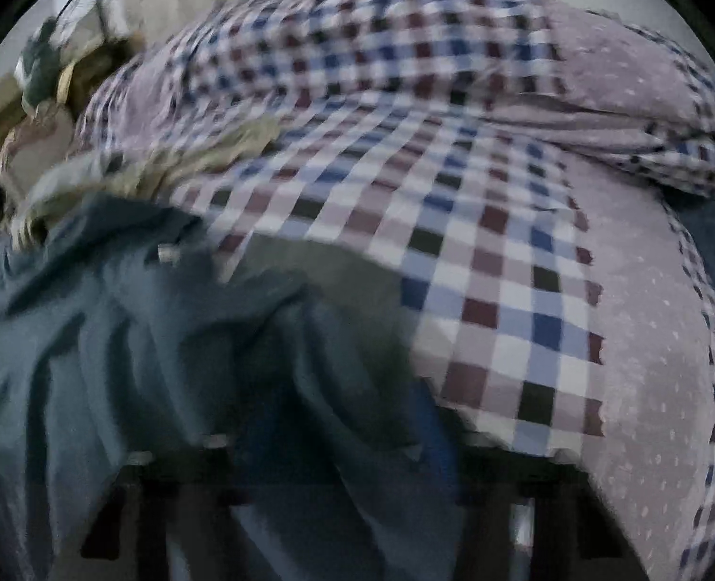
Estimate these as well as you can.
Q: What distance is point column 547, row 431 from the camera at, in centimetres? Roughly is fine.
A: about 13 centimetres
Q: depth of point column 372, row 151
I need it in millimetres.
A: about 279 millimetres
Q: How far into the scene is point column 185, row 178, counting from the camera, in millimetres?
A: about 276 millimetres
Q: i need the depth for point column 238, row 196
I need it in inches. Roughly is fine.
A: about 9 inches
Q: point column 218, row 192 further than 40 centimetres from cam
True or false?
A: false
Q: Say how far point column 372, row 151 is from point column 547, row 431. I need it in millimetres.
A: about 284 millimetres
